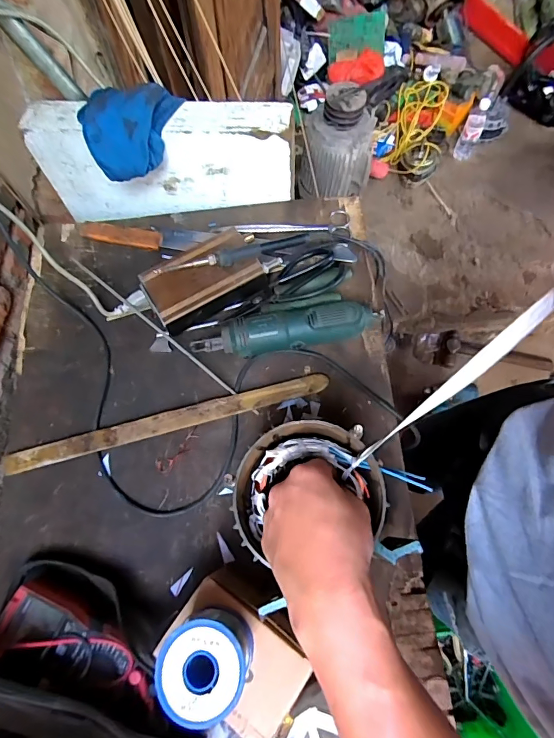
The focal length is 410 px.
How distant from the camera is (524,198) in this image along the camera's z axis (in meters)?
1.337

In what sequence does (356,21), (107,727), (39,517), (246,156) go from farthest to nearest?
(356,21), (246,156), (39,517), (107,727)

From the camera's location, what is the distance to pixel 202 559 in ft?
1.466

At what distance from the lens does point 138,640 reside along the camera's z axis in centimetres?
37.2

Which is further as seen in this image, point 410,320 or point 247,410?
point 410,320

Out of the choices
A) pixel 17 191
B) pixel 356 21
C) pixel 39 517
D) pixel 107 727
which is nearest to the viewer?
pixel 107 727

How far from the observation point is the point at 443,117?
1.294 m

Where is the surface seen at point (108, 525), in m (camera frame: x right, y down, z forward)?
(-0.186, 0.173, 0.460)

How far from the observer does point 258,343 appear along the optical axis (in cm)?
49.6

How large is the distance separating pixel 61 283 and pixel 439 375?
1066 millimetres

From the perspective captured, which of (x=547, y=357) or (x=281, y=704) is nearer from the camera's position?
(x=281, y=704)

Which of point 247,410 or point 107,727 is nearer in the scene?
point 107,727

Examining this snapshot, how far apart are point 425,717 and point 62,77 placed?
678 millimetres

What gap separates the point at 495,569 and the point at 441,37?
1543 mm

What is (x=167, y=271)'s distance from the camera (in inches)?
19.71

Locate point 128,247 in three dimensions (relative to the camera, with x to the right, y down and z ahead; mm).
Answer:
(-202, -165, 562)

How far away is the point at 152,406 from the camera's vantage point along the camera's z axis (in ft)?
1.645

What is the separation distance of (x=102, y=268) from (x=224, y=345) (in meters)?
0.207

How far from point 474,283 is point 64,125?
3.940 feet

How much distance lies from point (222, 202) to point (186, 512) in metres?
0.427

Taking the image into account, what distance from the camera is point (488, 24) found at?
4.090 feet

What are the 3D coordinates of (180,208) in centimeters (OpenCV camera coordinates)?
(-14.4, -23.9, 61.3)

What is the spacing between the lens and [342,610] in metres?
0.239
